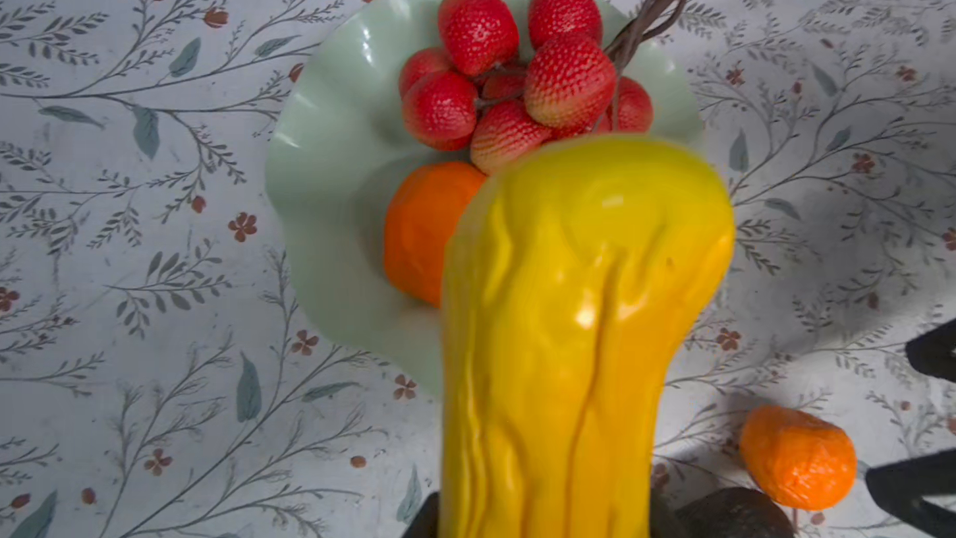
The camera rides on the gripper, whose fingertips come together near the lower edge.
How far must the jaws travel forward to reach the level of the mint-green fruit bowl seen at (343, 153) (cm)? 17.8 cm
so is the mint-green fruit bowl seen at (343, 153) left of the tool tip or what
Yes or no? yes
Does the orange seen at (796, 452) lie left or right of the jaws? right
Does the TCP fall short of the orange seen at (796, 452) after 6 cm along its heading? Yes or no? yes
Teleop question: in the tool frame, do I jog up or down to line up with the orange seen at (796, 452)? down
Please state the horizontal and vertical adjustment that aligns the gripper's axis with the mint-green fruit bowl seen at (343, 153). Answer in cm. left by 10.3 cm, up by 2.9 cm
